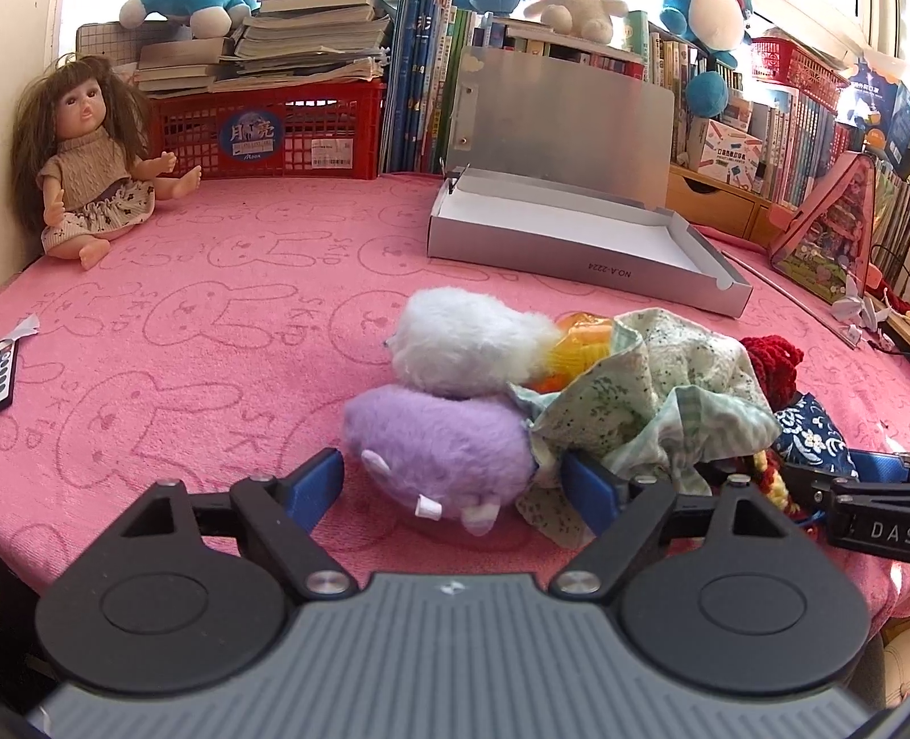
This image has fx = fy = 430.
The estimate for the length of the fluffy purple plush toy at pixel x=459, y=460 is 6.5 centimeters.
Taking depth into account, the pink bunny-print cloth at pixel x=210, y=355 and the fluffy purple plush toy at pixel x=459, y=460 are 16.4 centimeters apart.
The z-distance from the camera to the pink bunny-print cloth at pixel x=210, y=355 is 21.2 centimeters.
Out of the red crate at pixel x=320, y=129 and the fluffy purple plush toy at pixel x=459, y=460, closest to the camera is the fluffy purple plush toy.
